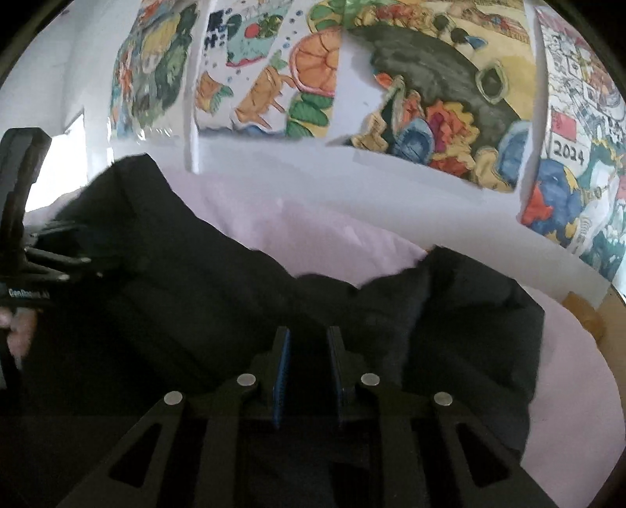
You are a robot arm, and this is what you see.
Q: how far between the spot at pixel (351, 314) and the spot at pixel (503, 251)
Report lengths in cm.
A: roughly 26.6 centimetres
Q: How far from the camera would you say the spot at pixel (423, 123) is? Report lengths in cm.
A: roughly 24.1 centimetres
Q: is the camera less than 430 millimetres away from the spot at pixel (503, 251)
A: yes
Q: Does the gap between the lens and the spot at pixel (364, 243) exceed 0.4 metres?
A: no
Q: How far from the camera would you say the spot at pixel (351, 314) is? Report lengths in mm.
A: roughly 127 millimetres
